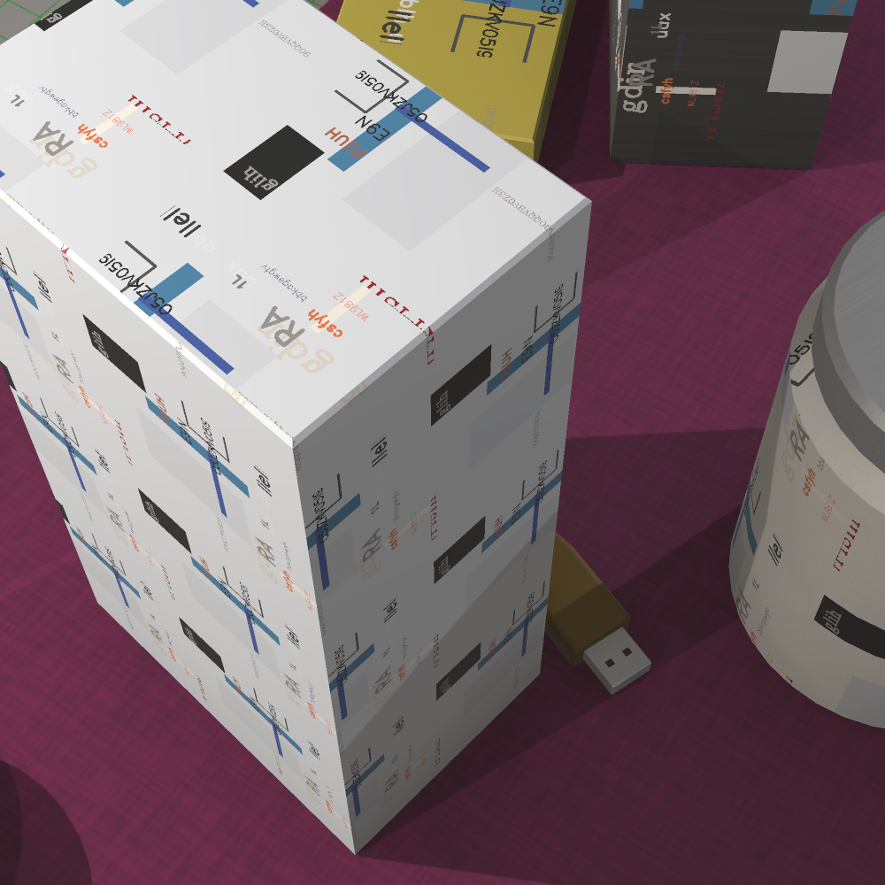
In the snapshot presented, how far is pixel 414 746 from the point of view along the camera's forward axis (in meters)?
0.356

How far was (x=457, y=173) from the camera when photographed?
25.2cm

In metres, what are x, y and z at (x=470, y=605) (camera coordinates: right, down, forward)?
(0.006, 0.033, 0.325)

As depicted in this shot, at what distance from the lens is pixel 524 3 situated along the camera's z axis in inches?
19.62

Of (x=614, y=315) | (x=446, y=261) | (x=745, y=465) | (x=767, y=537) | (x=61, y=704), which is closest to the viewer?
(x=446, y=261)

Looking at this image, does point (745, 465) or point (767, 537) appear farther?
point (745, 465)

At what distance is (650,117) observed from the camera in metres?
0.473

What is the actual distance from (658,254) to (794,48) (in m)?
0.069

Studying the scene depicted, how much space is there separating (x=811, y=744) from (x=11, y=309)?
0.713ft

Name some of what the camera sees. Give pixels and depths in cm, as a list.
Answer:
- box [291, 375]: 23.1 cm

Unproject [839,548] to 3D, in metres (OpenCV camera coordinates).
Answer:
(0.083, 0.022, 0.335)

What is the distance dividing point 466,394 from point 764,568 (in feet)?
0.457

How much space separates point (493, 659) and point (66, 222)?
15.7 cm

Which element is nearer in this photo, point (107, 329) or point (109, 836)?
point (107, 329)

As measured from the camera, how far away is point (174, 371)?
24.2cm

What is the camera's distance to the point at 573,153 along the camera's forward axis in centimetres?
49.3

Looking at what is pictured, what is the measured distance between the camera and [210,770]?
385 millimetres

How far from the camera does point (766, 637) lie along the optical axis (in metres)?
0.387
